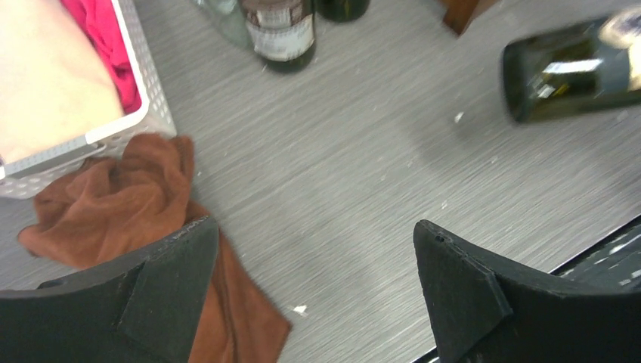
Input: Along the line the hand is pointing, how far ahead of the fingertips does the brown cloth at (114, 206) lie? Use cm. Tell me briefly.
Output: Roughly 9.1 centimeters ahead of the tips.
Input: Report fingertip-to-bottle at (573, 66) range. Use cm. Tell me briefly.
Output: Close to 23.0 centimeters.
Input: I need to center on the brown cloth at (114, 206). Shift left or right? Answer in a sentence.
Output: I'd say left.
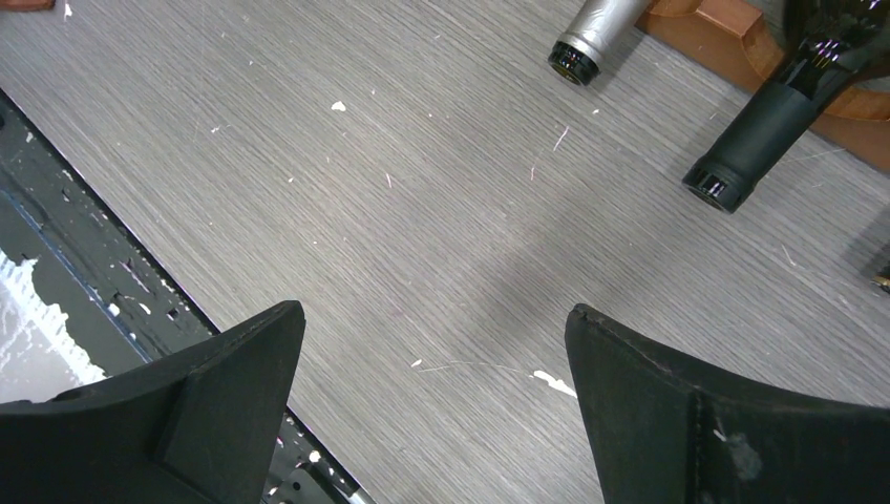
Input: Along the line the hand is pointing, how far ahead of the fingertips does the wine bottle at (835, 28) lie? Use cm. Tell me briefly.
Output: Roughly 11.7 centimeters ahead of the tips.
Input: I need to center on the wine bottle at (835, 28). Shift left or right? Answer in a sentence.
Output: I'd say right.
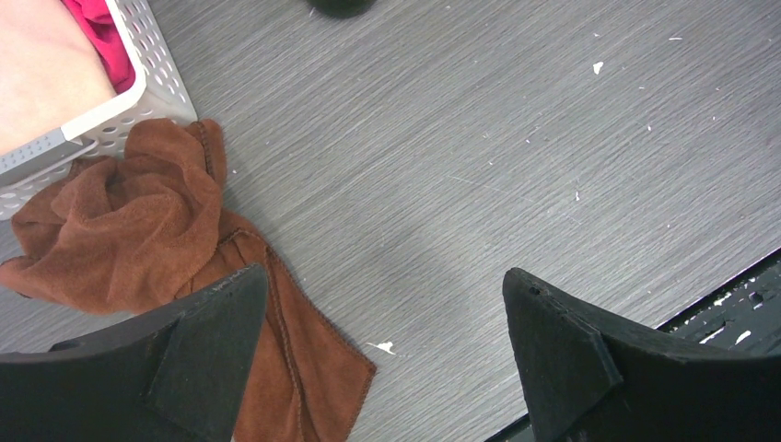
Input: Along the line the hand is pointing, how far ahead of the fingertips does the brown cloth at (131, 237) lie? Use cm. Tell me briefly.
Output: Roughly 8.0 centimeters ahead of the tips.
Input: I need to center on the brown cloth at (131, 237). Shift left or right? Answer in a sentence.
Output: I'd say left.
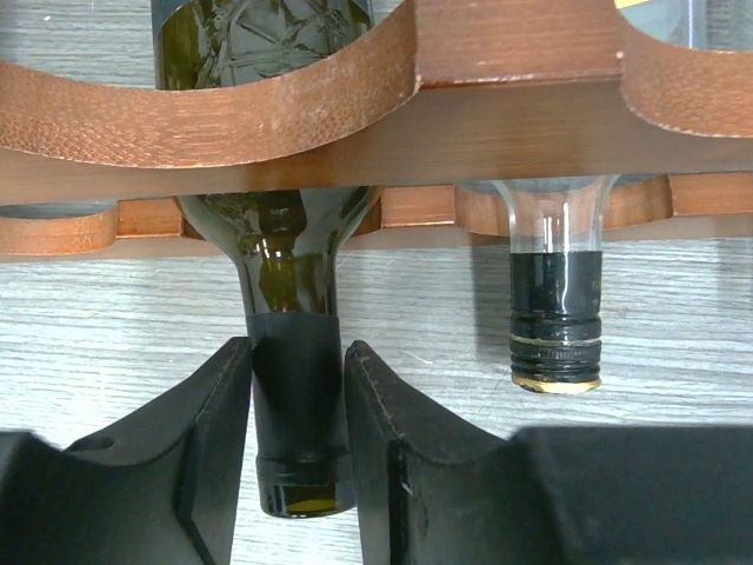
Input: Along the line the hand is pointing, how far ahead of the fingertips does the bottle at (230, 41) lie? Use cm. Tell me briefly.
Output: Roughly 4.3 centimeters ahead of the tips.
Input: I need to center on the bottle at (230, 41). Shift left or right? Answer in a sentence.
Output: I'd say left.
